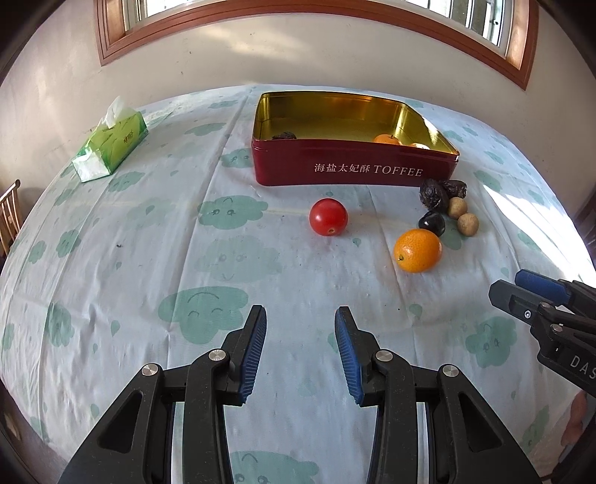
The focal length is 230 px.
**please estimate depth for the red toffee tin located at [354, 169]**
around 21.4 centimeters

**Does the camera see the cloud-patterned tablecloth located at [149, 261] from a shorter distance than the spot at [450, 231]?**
yes

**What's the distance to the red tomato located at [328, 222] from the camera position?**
around 17.2 centimeters

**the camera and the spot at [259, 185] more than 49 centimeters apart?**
no

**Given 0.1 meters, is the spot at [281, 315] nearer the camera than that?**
no

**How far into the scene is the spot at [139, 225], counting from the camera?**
around 19.5 centimeters

